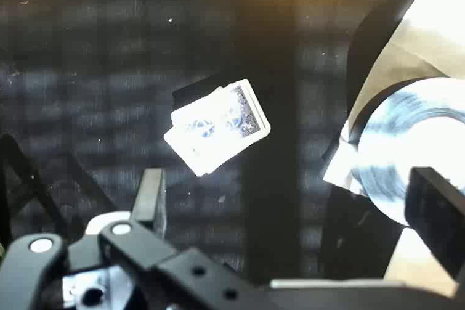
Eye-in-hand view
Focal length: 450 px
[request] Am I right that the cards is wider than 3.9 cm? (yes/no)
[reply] yes
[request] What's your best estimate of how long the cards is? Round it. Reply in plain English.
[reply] The estimate for the length of the cards is 11 cm.
